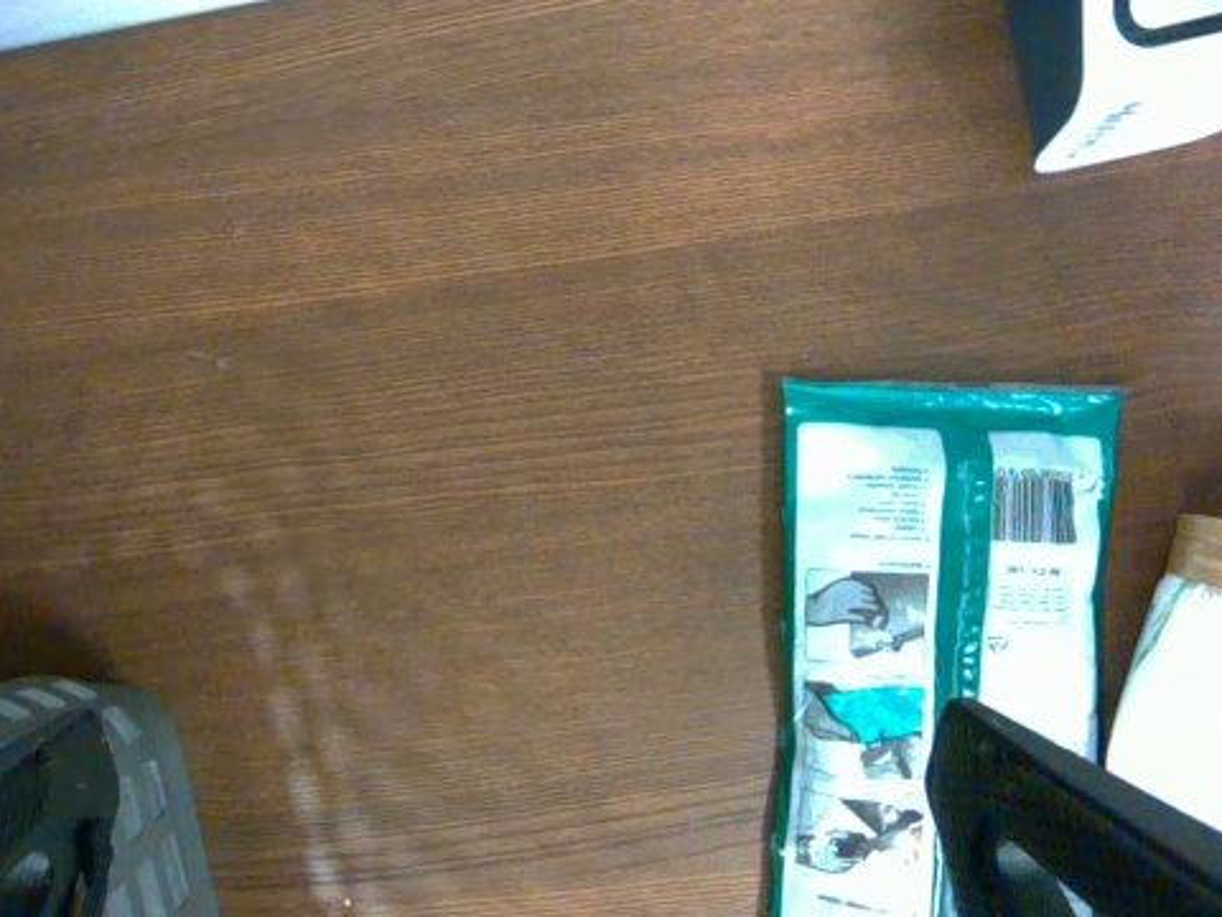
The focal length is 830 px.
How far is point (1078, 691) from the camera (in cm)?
34.5
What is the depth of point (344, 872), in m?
0.38
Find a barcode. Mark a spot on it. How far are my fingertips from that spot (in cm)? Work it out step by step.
Where the fingertips would meet: pixel (520, 753), depth: about 9.5 cm
Barcode: pixel (1029, 492), depth: about 34.5 cm
Ahead = object depth - fingertip depth = 34.5 - 9.5 = 25.0 cm
Right of the fingertips: about 21.2 cm
Down from the fingertips: about -2.0 cm
Distance = sqrt(ahead^2 + right^2 + down^2) = sqrt(25.0^2 + 21.2^2 + (-2.0)^2) = 32.8 cm
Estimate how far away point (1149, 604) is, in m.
0.36
